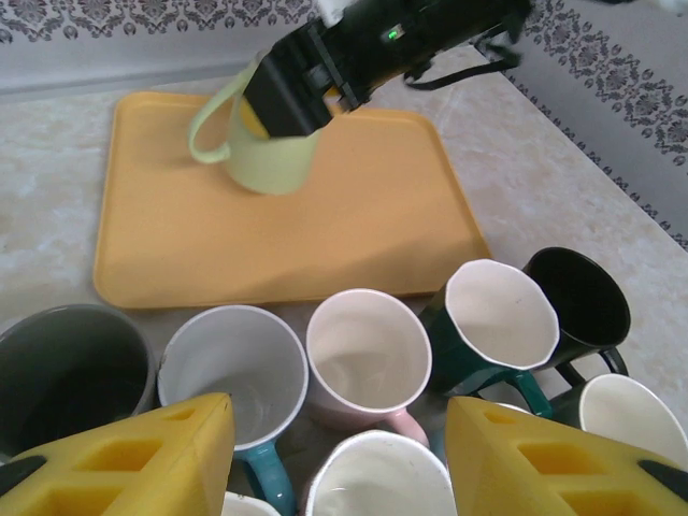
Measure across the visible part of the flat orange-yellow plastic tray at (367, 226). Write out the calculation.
Physical size ≈ 38.3 cm
Opposite edges: (103, 198), (471, 212)
Size in the image = √((471 − 103)² + (212 − 198)²) = 368 px
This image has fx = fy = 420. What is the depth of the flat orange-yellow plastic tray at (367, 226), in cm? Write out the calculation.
Depth = focal length × physical size ÷ size in the image = 420 × 38.3 ÷ 368 = 43.7 cm
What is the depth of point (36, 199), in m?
0.379
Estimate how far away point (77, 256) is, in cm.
35.9
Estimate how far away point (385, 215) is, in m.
0.462
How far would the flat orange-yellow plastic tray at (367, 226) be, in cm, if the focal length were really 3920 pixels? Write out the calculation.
Depth = focal length × physical size ÷ size in the image = 3920 × 38.3 ÷ 368 = 408.0 cm
